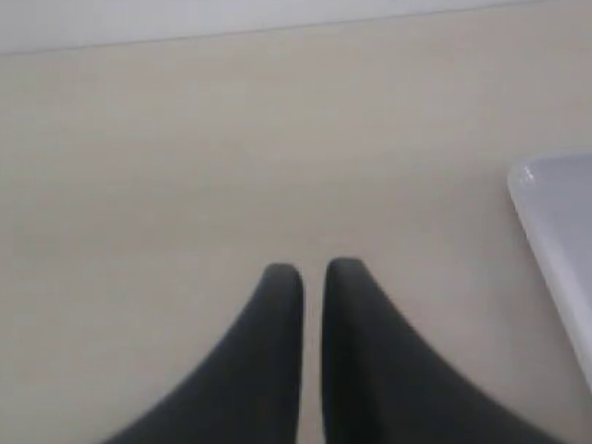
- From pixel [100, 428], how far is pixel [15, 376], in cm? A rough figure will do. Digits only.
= 6
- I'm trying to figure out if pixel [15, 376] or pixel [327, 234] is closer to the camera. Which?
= pixel [15, 376]
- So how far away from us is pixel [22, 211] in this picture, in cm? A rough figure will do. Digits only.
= 47
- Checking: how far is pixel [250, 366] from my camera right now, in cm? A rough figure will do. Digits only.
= 8
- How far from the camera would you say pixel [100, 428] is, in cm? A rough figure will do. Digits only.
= 33
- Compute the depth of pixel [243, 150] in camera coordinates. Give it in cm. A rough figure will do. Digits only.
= 50
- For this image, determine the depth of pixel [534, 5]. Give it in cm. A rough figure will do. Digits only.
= 63
